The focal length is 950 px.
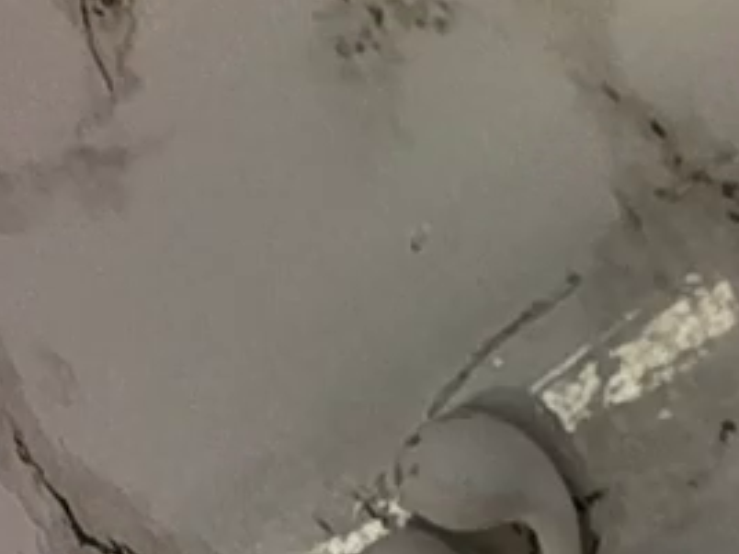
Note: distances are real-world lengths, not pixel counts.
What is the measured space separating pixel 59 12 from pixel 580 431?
0.289 ft

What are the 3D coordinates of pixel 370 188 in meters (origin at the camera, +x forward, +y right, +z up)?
(0.104, 0.000, 0.010)

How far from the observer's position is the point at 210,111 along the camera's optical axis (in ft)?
0.371

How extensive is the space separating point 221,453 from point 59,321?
0.102ft

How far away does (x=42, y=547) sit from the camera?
0.132m

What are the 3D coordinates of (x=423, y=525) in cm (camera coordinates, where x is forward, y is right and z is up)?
(10.2, 0.5, -2.7)

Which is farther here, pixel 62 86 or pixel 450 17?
pixel 62 86

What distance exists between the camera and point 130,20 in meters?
0.118

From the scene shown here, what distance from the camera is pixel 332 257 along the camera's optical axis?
106 mm

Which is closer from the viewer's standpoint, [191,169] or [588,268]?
[588,268]

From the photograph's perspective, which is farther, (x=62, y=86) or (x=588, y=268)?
(x=62, y=86)

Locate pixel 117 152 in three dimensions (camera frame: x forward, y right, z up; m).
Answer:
(0.120, -0.033, 0.016)

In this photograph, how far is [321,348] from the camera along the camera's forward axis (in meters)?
0.108

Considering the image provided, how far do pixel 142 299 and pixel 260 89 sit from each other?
0.031 m

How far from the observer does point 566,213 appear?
0.309 ft

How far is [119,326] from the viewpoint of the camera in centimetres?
12.1

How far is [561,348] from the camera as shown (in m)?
0.095

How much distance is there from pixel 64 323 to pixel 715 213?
0.279 feet

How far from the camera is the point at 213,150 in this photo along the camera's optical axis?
0.113 metres

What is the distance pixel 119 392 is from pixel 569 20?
7.3cm

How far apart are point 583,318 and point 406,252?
0.021 metres
